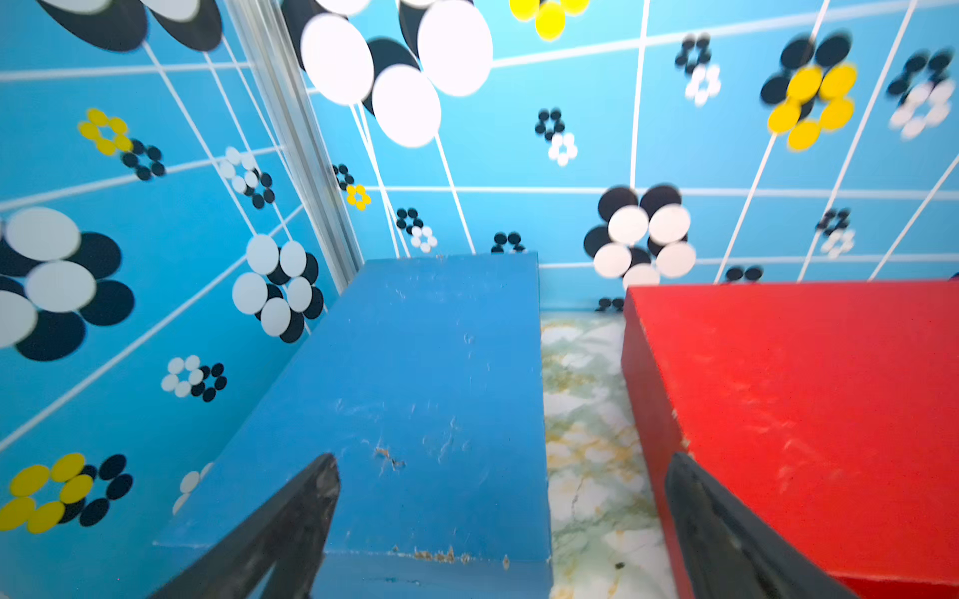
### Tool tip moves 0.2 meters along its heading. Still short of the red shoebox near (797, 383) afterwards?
nope

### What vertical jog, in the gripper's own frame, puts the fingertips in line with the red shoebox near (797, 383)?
down: 0.093 meters

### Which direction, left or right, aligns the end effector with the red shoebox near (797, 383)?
right

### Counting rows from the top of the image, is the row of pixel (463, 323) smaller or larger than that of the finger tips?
smaller

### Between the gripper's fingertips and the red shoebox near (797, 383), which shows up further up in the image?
the red shoebox near (797, 383)

